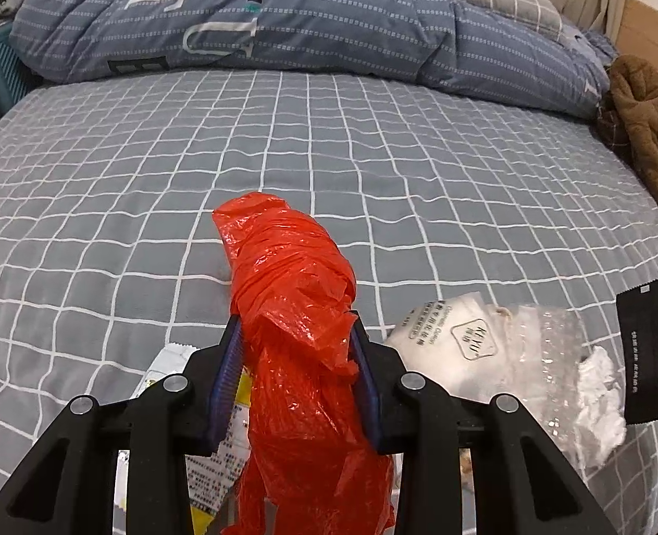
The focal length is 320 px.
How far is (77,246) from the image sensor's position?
0.219m

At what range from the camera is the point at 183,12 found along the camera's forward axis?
422mm

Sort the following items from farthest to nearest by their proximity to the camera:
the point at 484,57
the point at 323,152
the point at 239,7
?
the point at 484,57 → the point at 239,7 → the point at 323,152

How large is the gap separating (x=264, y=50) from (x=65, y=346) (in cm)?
57.8

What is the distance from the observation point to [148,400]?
6.4 cm

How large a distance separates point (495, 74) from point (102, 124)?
760 millimetres

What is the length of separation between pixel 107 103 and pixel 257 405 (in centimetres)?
61.6

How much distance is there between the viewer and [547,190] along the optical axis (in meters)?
0.377

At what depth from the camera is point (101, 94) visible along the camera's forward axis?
1.491 feet

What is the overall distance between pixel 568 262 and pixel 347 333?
1.039 ft

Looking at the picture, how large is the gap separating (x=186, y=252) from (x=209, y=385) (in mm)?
181

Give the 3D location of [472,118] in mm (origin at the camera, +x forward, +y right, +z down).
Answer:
(513, 277, -271)

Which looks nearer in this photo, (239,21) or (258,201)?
(258,201)

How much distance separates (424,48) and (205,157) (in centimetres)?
46.9

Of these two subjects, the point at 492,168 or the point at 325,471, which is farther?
the point at 492,168

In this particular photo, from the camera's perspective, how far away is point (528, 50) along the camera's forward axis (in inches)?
19.33

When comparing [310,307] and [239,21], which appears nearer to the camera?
[310,307]

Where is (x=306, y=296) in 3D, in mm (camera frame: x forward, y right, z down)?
(104, -7, 9)

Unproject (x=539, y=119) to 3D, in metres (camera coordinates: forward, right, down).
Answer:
(0.589, 0.521, -0.338)

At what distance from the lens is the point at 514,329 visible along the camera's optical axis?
0.587ft

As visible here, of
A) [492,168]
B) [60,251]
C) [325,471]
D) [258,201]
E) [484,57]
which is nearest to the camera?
[325,471]

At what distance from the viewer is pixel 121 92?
46.0 centimetres

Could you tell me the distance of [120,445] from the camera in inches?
2.29
